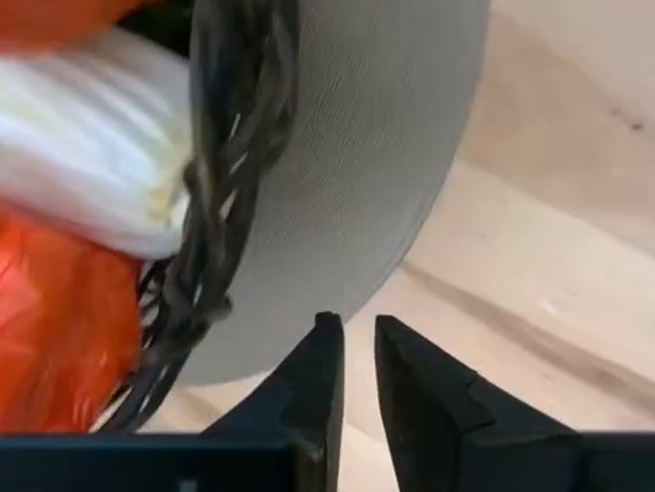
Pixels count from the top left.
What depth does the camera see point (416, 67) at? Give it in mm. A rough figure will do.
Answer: 166 mm
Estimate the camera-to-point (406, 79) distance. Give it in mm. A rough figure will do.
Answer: 168 mm
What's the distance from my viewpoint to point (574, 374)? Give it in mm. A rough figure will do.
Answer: 187 mm
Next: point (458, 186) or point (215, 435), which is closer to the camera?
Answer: point (215, 435)
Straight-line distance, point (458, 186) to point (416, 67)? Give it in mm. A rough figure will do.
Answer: 45 mm
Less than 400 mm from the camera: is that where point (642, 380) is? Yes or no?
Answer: yes
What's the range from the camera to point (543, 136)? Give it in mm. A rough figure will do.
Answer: 163 mm
